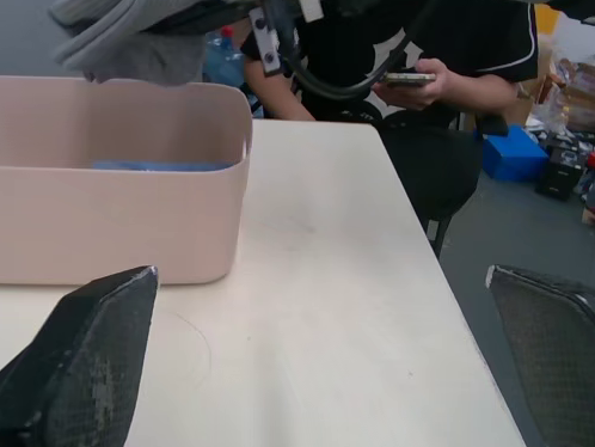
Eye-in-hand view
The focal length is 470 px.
The point at (137, 74) vs the point at (388, 163): is the first one nearer the camera?
Yes.
Tell me how far into the scene the point at (306, 276) sits, measured from the camera. Give it in cm. Answer in a sentence.
The camera is 34.5 cm from the point at (306, 276).
Could you figure out which of the point at (461, 132) and the point at (275, 279) is farther away? Answer in a sentence.
The point at (461, 132) is farther.
Report the depth value at the point at (323, 329). Give it in cm. Answer in a sentence.
Its depth is about 30.3 cm.
Give me the range from the camera to the point at (449, 293). Give it in cm. Tell me briefly.
Depth: 34.5 cm.
